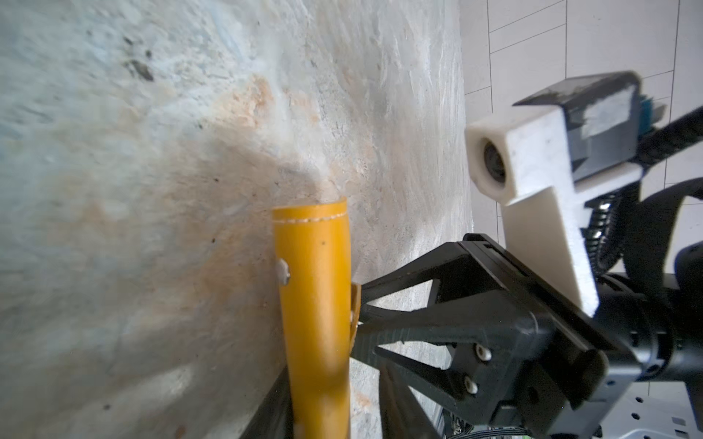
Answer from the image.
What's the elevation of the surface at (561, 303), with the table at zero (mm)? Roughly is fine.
The surface at (561, 303) is 106 millimeters above the table.
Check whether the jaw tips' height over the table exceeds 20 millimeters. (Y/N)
Y
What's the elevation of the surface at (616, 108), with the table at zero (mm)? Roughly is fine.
Relative to the table, the height of the surface at (616, 108) is 117 millimeters.
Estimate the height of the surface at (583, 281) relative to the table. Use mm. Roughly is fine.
Relative to the table, the height of the surface at (583, 281) is 113 millimeters.
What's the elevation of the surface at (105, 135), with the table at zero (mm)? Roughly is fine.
Relative to the table, the height of the surface at (105, 135) is 0 millimeters.
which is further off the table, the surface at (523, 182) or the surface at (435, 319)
Of the surface at (523, 182) and the surface at (435, 319), the surface at (523, 182) is higher.
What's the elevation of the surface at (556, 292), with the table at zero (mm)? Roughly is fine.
The surface at (556, 292) is 104 millimeters above the table.
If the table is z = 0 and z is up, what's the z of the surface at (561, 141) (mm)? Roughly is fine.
Relative to the table, the height of the surface at (561, 141) is 104 millimeters.
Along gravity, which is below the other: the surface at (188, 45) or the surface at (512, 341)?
Of the surface at (188, 45) and the surface at (512, 341), the surface at (188, 45) is lower.
